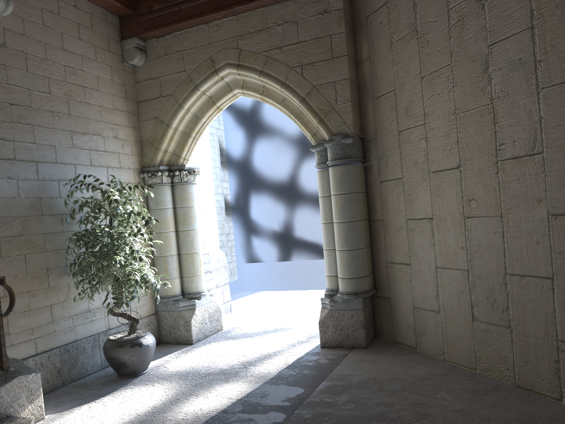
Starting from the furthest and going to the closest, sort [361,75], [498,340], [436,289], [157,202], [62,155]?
[157,202] → [361,75] → [62,155] → [436,289] → [498,340]

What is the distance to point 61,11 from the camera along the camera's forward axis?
3.99 metres

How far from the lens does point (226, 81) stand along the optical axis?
451cm

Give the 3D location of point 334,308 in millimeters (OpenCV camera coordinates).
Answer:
(437, 621, 4098)

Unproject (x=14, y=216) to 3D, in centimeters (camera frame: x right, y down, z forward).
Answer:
(-190, -13, 346)

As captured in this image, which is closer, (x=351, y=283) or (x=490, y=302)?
(x=490, y=302)

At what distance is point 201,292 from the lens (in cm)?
490

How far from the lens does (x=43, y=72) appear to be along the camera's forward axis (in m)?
3.78

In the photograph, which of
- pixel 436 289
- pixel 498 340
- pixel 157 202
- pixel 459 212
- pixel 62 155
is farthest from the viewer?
pixel 157 202

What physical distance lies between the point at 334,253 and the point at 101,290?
193 cm

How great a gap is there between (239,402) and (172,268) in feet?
6.59

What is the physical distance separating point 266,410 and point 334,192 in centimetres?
187

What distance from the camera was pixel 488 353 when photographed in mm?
3119

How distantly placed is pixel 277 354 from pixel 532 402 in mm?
2001

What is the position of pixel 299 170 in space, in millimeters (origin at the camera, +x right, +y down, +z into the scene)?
(212, -804, 6155)

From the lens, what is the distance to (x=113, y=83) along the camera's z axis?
4.49 metres

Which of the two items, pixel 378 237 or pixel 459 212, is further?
pixel 378 237

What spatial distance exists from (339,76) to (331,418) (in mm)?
2635

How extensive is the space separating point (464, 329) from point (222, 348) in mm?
2149

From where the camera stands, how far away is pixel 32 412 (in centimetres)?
302

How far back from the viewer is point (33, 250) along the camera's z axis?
3.59 metres

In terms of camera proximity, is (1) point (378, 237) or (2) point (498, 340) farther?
(1) point (378, 237)

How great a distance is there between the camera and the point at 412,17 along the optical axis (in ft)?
11.4
